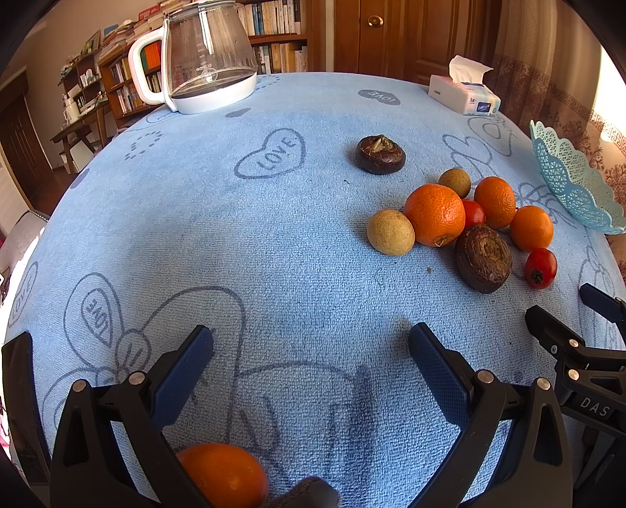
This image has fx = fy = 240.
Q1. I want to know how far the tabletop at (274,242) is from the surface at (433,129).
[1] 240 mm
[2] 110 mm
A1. [1]

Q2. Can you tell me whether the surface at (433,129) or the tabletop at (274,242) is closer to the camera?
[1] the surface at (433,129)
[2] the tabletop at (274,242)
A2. [2]

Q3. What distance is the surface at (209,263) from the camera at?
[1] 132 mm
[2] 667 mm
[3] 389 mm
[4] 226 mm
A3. [1]

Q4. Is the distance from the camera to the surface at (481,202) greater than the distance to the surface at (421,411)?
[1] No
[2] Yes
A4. [2]

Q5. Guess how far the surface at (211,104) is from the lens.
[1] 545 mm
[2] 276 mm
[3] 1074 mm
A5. [2]

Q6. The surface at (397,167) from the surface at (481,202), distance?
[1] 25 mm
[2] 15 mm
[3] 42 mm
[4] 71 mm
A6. [4]

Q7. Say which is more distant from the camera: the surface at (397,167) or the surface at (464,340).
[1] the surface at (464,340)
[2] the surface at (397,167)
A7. [2]

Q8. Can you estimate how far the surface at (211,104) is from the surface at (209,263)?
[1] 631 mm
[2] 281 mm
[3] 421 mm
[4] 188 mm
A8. [2]

